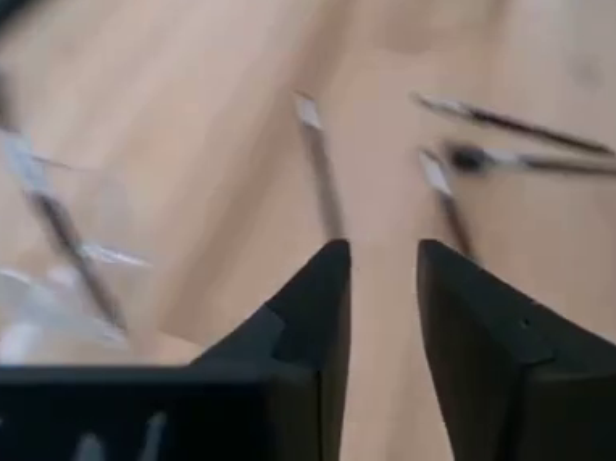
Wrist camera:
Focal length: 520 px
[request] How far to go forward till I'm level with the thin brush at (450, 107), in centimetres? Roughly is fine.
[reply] The thin brush at (450, 107): 29 centimetres.
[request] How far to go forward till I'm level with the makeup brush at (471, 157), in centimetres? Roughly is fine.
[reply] The makeup brush at (471, 157): 25 centimetres.
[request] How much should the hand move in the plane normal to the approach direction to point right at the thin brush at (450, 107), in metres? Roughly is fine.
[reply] Aligning the claw with the thin brush at (450, 107) in the tool frame takes 0.07 metres to the right and 0.03 metres down.
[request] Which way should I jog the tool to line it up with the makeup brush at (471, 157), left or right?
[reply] The answer is right.
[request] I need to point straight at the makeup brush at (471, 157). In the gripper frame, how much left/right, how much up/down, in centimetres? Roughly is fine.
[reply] Shift 8 centimetres to the right and 6 centimetres down.
